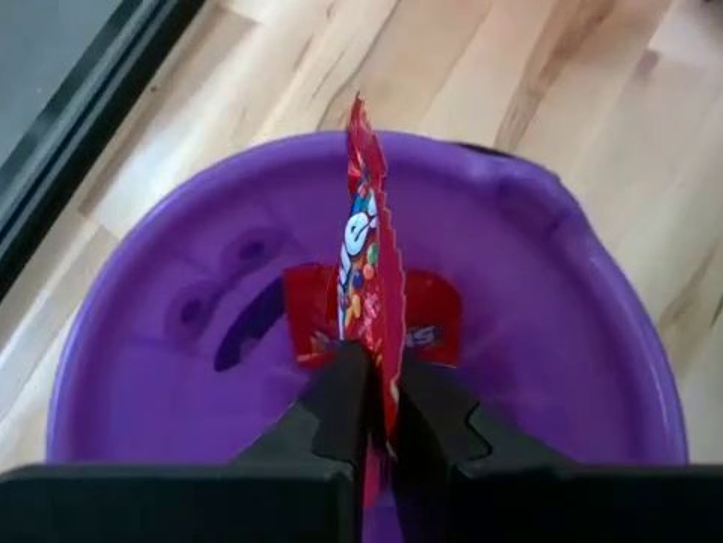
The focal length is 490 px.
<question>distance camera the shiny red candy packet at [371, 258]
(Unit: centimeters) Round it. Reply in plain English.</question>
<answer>The shiny red candy packet at [371, 258] lies at roughly 10 centimeters from the camera.</answer>
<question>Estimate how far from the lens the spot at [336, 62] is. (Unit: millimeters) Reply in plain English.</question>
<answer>The estimated depth of the spot at [336, 62] from the camera is 307 millimeters.</answer>
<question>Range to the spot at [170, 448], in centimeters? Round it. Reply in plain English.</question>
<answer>Measured from the camera, the spot at [170, 448] is 17 centimeters away.</answer>
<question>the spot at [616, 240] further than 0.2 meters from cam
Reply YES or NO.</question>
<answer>YES</answer>
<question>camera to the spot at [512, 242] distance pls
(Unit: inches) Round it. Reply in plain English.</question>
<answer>The depth of the spot at [512, 242] is 6 inches.</answer>
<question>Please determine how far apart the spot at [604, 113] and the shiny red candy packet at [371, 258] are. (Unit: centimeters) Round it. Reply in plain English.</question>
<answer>Taking depth into account, the spot at [604, 113] and the shiny red candy packet at [371, 258] are 23 centimeters apart.</answer>
